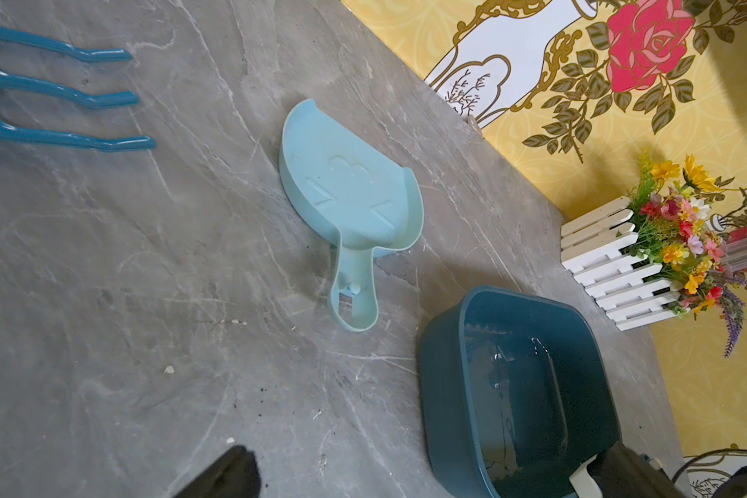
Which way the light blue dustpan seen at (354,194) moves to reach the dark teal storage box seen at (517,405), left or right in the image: right.
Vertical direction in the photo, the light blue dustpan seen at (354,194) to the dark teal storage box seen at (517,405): down.
